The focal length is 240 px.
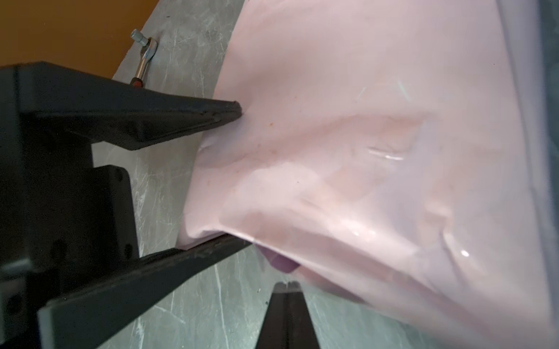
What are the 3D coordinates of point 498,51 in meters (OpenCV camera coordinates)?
(0.069, -0.036, 0.071)

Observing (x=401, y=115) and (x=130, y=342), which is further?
(x=130, y=342)

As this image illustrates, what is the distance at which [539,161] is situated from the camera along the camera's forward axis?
6.2 cm

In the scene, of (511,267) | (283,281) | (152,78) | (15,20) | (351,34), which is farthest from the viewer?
(15,20)

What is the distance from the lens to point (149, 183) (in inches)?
12.01

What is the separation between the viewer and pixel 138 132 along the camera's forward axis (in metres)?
0.134

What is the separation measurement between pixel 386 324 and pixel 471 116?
4.47 inches

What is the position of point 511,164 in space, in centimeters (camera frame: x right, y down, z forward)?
(6.3, -0.3, 6.4)

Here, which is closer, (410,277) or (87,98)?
(410,277)

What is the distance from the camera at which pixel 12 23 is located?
42.4cm

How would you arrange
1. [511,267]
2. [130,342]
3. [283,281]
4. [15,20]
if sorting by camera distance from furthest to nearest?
[15,20] → [130,342] → [283,281] → [511,267]

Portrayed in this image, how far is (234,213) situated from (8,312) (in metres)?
0.081

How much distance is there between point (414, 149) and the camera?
75 mm

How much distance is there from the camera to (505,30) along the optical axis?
0.238 ft

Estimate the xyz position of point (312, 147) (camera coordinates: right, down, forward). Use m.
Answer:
(0.013, -0.010, 0.094)

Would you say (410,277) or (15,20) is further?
(15,20)

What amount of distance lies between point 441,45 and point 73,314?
0.151m

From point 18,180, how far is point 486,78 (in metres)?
0.157

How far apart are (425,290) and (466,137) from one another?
0.043 metres

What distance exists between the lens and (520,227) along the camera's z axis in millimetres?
60

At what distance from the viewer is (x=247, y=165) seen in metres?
0.104

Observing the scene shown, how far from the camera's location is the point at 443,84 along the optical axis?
0.077 m

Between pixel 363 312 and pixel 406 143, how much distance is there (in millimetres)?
107
